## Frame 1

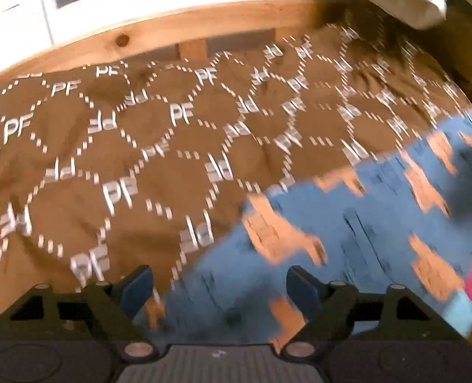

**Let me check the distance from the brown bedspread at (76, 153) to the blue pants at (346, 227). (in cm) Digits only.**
27.2

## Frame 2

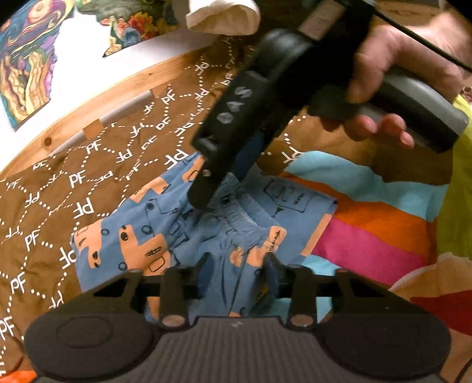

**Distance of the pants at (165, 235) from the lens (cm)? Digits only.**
17.2

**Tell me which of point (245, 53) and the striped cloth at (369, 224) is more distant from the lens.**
point (245, 53)

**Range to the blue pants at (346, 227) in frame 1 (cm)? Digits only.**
24.0

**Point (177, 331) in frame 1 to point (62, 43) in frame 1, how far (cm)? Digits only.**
38.9

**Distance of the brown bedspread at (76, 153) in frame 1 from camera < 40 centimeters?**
Yes

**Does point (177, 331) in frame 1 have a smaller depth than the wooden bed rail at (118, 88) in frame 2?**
Yes

